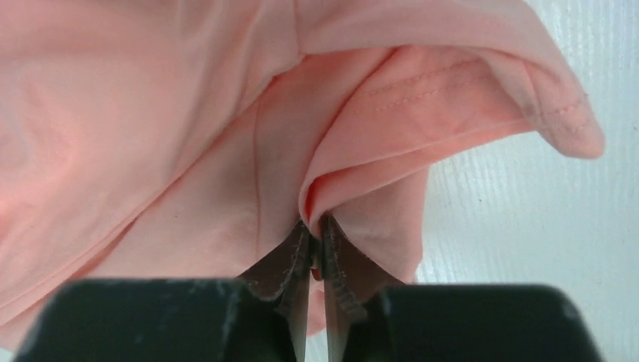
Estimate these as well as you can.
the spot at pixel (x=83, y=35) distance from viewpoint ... 12.5 cm
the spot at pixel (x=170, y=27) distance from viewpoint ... 12.2 cm
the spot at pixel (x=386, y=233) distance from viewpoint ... 15.0 cm
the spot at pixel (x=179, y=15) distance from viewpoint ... 12.1 cm
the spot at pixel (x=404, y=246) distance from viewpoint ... 15.3 cm
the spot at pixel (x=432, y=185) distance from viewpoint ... 14.6 cm
